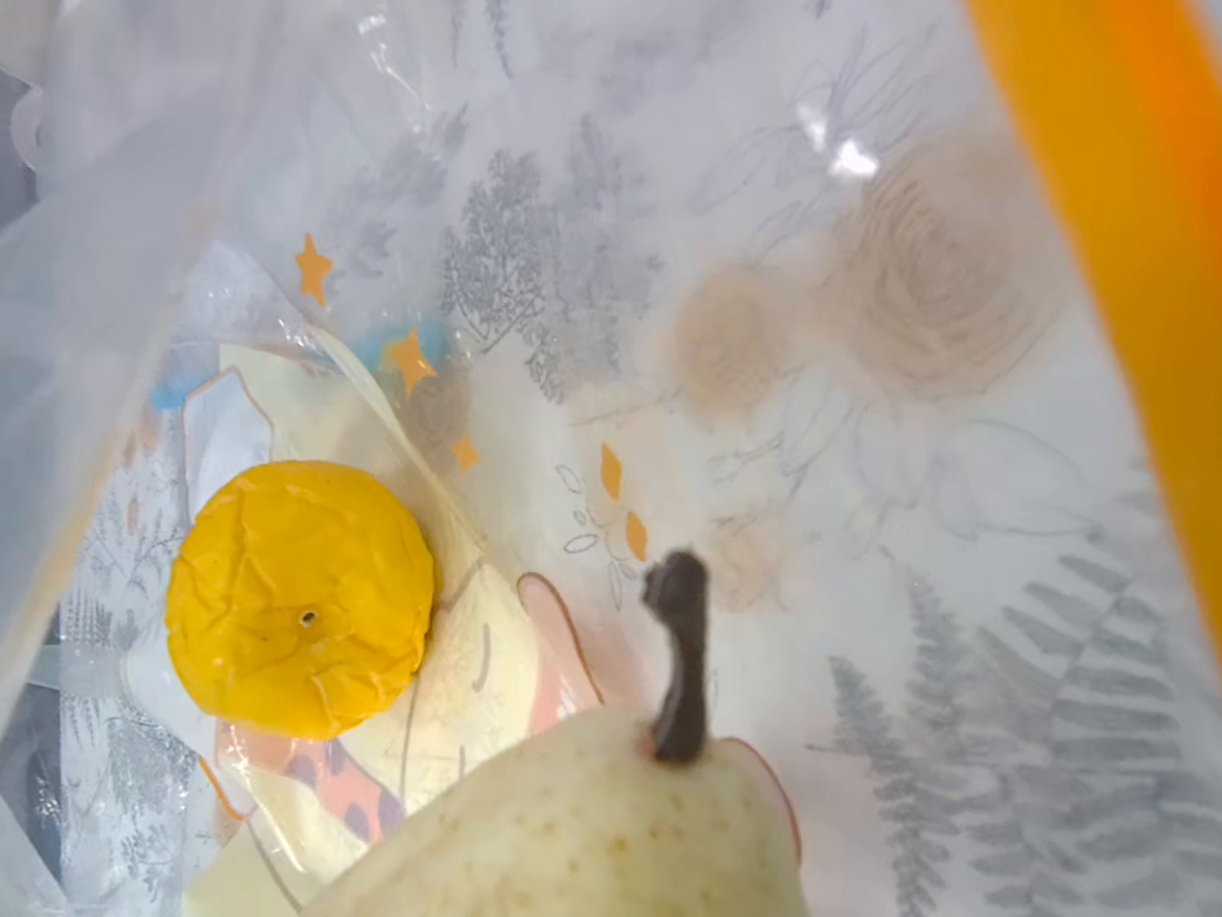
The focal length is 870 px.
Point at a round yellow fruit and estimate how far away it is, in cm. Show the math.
Location: (297, 602)
Opposite edges: (173, 568), (428, 625)
Span in the image = √((428 - 173)² + (625 - 568)²) = 261 px
Actual span ≈ 7.2 cm
Distance = focal length × actual span / span in the image = 870 × 7.2 / 261 = 24.0 cm
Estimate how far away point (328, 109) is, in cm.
29.9
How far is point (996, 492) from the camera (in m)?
0.133
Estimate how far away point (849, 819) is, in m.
0.151
